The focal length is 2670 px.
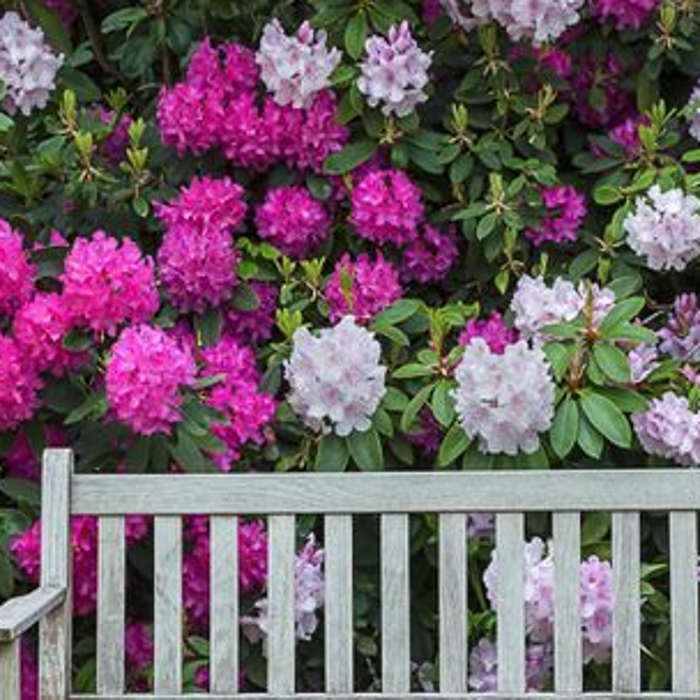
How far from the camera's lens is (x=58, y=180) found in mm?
5612

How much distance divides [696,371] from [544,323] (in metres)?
0.38

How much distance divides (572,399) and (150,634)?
3.27ft

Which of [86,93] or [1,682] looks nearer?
[1,682]

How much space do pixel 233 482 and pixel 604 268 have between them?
108 centimetres

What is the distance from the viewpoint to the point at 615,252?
5530 millimetres

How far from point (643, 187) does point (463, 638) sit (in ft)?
3.85

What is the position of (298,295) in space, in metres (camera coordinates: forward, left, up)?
(5.44, 0.11, 0.11)

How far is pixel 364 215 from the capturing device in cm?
543

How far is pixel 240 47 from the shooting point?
18.3 feet

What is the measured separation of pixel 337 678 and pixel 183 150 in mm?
1293

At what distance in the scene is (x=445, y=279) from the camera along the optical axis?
18.7 ft

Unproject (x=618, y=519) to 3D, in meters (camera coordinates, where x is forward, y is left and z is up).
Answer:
(4.74, -0.48, -0.30)

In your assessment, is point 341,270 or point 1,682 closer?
point 1,682

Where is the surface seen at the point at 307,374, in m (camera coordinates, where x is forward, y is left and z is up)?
(5.17, 0.08, -0.05)

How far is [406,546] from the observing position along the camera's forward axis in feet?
15.5

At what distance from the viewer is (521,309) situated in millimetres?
5269

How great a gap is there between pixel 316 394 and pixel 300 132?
61 cm

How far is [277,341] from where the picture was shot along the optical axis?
5.39 metres

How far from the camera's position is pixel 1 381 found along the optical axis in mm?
4981

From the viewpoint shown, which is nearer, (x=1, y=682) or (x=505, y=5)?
(x=1, y=682)
